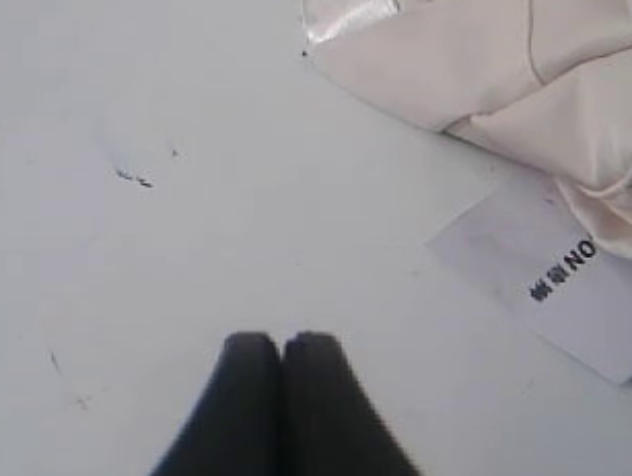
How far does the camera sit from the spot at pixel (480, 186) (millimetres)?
Approximately 316 millimetres.

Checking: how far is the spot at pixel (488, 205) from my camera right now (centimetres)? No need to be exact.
Approximately 31 centimetres.

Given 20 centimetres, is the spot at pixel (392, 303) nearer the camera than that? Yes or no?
No.

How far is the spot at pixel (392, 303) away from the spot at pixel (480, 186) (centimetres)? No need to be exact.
Approximately 5 centimetres.

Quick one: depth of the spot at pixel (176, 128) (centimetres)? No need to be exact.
Approximately 34 centimetres.

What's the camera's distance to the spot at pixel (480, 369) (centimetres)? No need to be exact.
Approximately 27 centimetres.

